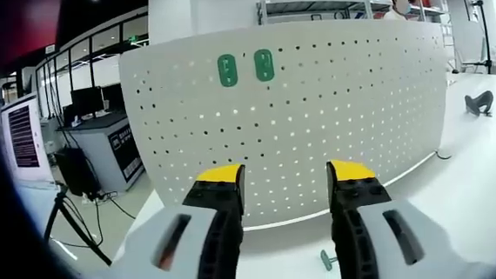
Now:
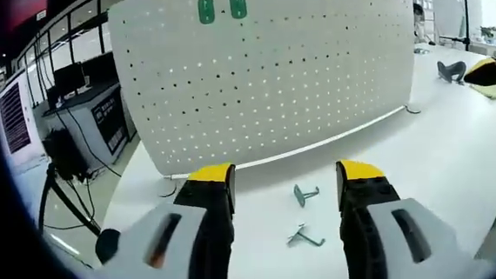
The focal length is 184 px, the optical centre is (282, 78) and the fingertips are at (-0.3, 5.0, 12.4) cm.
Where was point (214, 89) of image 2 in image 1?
[235, 141]
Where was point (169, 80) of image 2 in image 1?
[185, 128]
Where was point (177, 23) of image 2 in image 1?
[195, 81]
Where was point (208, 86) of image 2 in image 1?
[228, 138]
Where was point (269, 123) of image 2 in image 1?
[296, 178]
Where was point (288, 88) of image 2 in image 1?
[318, 140]
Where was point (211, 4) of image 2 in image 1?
[232, 64]
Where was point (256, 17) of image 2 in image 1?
[282, 76]
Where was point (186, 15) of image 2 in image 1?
[205, 74]
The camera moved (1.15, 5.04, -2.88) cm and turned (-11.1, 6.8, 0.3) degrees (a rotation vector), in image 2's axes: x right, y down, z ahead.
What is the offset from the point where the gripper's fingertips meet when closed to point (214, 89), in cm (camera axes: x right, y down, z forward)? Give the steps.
Same point in image 1: (235, 141)
Lens distortion: too large to triangulate
Estimated depth ≈ 29.7 cm
Right of the camera ≈ -11.5 cm
Down from the camera ≈ 1.8 cm
Offset = (right, down, depth) - fingertips = (-11.5, 1.8, 29.7) - (-0.3, 5.0, 12.4) = (-11.2, -3.2, 17.3) cm
Is that point where the fingertips would close? no
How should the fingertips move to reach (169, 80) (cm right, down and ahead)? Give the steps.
Same point in image 1: (185, 128)
Lens distortion: too large to triangulate
Estimated depth ≈ 26.7 cm
Right of the camera ≈ -18.9 cm
Down from the camera ≈ 0.4 cm
Offset = (right, down, depth) - fingertips = (-18.9, 0.4, 26.7) - (-0.3, 5.0, 12.4) = (-18.6, -4.6, 14.3) cm
Is that point where the fingertips would close? no
